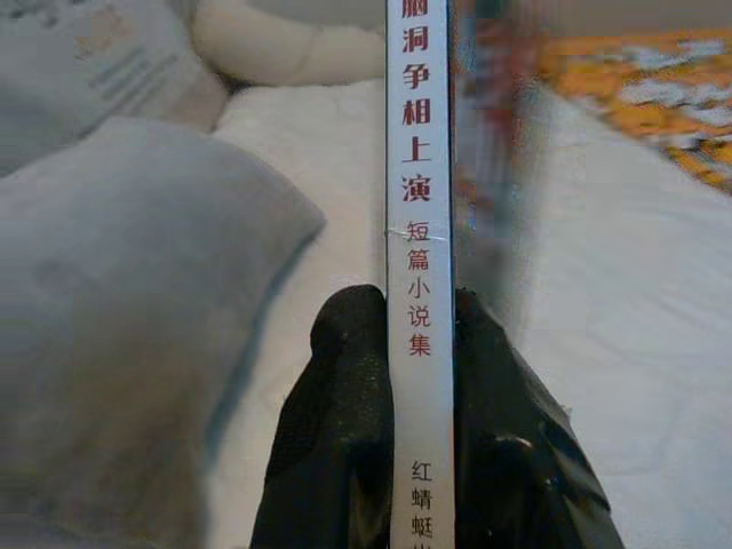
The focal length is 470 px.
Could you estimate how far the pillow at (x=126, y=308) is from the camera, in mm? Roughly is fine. 280
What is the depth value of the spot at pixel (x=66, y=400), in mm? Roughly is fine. 246
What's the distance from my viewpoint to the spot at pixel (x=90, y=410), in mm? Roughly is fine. 250
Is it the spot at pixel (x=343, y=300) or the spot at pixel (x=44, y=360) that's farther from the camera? spot at pixel (x=44, y=360)
